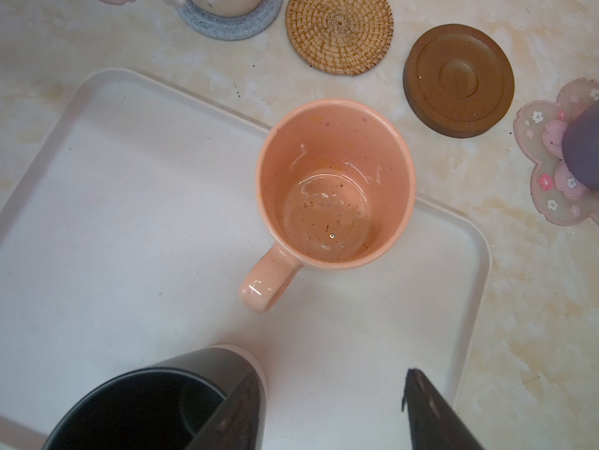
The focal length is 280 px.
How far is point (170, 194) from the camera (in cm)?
23.4
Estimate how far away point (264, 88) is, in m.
0.263
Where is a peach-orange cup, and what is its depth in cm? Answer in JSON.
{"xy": [334, 164], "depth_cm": 22.1}
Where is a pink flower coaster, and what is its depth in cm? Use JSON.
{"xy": [564, 200], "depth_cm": 26.8}
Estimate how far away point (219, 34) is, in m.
0.266
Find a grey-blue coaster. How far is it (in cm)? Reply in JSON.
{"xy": [217, 27], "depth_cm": 26.7}
